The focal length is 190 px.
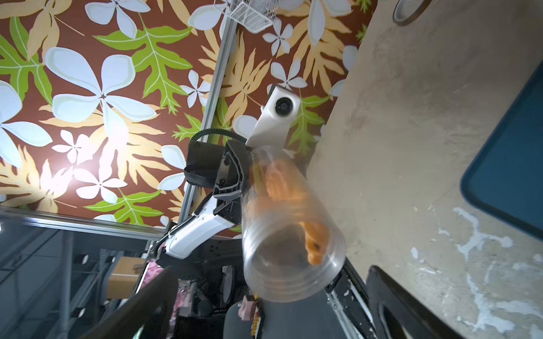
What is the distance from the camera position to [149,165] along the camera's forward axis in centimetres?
65.2

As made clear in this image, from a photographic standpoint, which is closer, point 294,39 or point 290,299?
point 290,299

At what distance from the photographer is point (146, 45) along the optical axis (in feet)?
1.76

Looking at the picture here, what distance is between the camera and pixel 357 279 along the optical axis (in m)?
0.44

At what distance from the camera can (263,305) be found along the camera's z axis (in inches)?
32.76

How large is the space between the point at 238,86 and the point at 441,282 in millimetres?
656

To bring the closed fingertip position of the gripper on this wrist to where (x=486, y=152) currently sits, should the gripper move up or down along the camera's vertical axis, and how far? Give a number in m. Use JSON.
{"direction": "up", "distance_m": 0.073}

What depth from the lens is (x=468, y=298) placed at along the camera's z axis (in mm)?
270

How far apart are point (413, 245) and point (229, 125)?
1.920ft

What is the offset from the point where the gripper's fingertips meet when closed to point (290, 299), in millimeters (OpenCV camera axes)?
(11, 23, 20)

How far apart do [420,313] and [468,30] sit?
50.0 cm

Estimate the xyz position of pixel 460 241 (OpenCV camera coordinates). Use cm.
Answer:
(29.1, 10.4, 29.1)

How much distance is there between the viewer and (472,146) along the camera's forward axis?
30.2 centimetres

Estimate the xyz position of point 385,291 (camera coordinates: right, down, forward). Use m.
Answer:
(0.048, 0.048, 0.080)

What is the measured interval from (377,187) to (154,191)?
0.71 metres

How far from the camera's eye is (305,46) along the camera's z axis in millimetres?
641

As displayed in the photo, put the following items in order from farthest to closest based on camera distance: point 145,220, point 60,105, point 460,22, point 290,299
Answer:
point 145,220, point 60,105, point 460,22, point 290,299

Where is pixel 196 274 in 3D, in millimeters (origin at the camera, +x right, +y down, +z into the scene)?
(-182, 243, 470)

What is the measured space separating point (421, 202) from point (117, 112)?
31.64 inches

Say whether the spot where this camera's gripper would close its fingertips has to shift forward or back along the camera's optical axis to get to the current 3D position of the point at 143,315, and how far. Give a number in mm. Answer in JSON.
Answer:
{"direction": "back", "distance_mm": 24}

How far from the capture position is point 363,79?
1.865ft

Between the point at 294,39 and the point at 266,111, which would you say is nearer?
the point at 266,111

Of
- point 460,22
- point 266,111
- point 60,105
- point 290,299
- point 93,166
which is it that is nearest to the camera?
point 290,299

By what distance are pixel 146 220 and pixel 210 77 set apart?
0.54 m

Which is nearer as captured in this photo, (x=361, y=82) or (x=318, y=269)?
(x=318, y=269)

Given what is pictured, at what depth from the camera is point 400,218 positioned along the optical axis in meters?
0.38

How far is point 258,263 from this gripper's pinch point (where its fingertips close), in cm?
1.5
